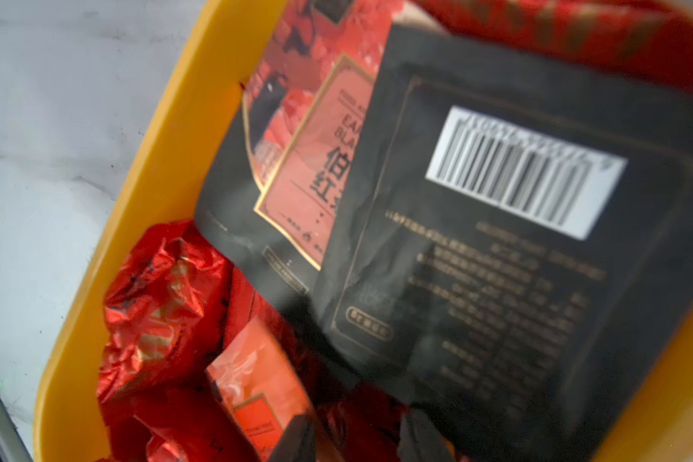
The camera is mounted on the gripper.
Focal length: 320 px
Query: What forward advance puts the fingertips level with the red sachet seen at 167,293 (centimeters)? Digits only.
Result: 4.6
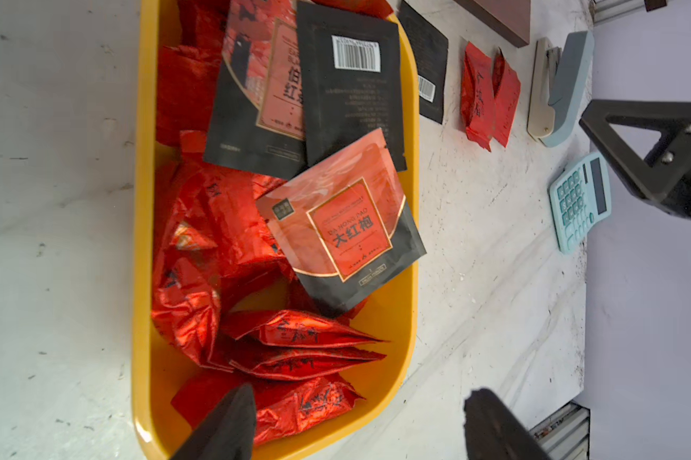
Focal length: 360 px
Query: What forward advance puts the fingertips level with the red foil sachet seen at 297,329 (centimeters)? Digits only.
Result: 8.3
